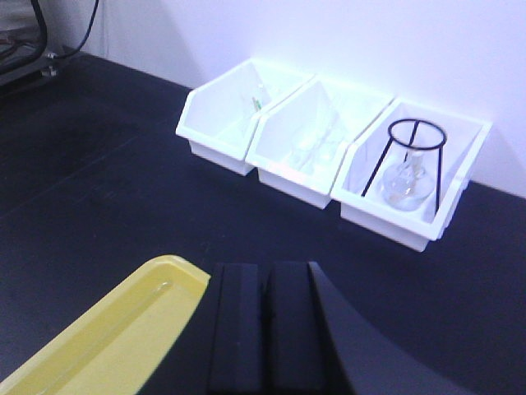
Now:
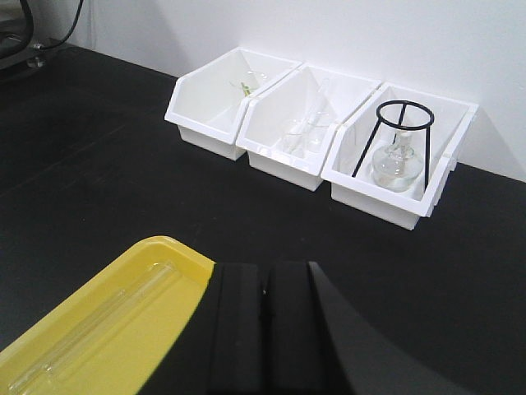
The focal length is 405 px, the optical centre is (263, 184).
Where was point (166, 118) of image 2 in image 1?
[177, 131]
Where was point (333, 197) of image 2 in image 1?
[342, 215]
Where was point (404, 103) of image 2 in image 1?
[416, 121]
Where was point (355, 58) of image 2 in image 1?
[367, 73]
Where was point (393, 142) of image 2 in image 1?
[404, 160]
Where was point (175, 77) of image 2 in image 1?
[187, 88]
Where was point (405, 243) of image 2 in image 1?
[414, 265]
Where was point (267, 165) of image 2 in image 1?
[276, 182]
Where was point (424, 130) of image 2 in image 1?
[436, 150]
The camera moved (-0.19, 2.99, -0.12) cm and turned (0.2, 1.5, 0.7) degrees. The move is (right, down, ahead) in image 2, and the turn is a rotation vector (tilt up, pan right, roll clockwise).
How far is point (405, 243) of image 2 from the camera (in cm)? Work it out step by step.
Match in image 1: (414, 265)
Lens distortion: small
With the camera's turn undone = (414, 265) rotated by (-0.2, -1.5, -0.7) degrees = (403, 264)
Shift in y = 264 − 243 = 21 px
Pixels from centre = 264 − 184 = 80 px
Depth = (focal length × move down − pixels from centre × move ahead) ÷ shift = (405 × 2.99 − 80 × (-0.12)) ÷ 21 = (1210.95 − (-9.6)) ÷ 21 = 1220.55 ÷ 21 = 58.1 cm
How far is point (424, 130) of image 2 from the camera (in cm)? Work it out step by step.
Match in image 1: (436, 150)
Lens distortion: small
With the camera's turn undone = (436, 150) rotated by (-0.2, -1.5, -0.7) degrees = (423, 150)
Shift in y = 150 − 130 = 20 px
Pixels from centre = 150 − 184 = -34 px
Depth = (focal length × move down − pixels from centre × move ahead) ÷ shift = (405 × 2.99 − (-34) × (-0.12)) ÷ 20 = (1210.95 − 4.08) ÷ 20 = 1206.87 ÷ 20 = 60.3 cm
